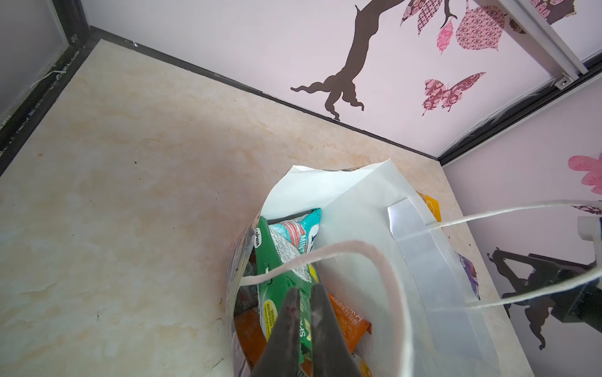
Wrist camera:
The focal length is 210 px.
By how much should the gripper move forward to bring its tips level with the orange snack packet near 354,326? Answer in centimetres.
Approximately 9.4 centimetres

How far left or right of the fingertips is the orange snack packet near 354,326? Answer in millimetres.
63 millimetres right

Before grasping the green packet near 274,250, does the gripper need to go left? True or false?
True

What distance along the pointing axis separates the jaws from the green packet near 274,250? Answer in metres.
Approximately 0.104 metres

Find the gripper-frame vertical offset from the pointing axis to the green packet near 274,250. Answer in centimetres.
7.2 centimetres down

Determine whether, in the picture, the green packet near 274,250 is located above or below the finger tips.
Above

